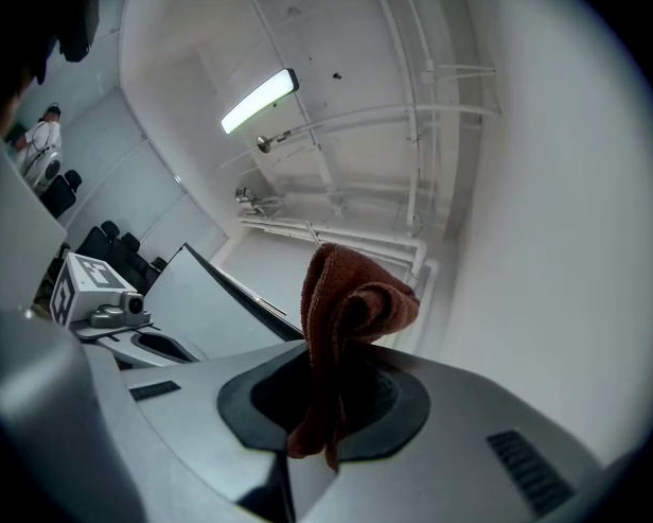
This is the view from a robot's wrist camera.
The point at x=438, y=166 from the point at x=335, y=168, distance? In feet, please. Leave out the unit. 4.5
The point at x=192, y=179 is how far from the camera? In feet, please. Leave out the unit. 7.1
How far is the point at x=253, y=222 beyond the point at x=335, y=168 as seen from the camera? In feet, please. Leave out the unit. 2.6
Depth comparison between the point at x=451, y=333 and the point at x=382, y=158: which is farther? point at x=382, y=158
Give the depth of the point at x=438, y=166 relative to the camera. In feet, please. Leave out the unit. 3.8
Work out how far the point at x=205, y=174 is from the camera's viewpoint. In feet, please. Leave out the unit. 7.6
